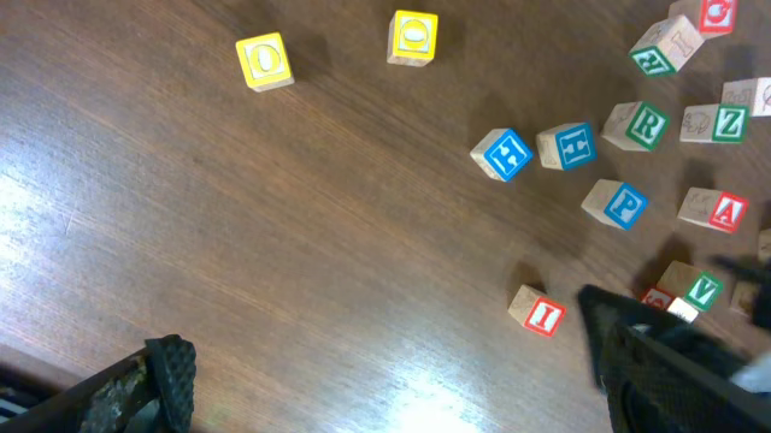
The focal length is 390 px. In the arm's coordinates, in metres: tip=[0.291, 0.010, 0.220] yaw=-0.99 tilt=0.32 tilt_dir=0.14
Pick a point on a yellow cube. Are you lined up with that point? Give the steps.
Yellow cube: pixel (263, 58)
Going straight down, the gripper lands at: (346, 210)
Gap right in the picture: about -0.055 m
Gap up in the picture: about 0.111 m
Picture right, in the arm's axes = (cos(yaw), sin(yaw)) = (cos(-0.99), sin(-0.99)) = (0.549, -0.836)
Picture up, in the arm's axes = (-sin(yaw), cos(yaw)) = (0.836, 0.549)
Move = gap right * picture right + gap up * picture up = -0.055 * (0.549, -0.836) + 0.111 * (0.836, 0.549) = (0.063, 0.107) m
Goal = tip + move = (0.291, 0.010) + (0.063, 0.107) = (0.354, 0.117) m
Length of the move = sqrt(0.063^2 + 0.107^2) = 0.124 m
Lined up (within 0.02 m)? 0.124 >= 0.02, so no
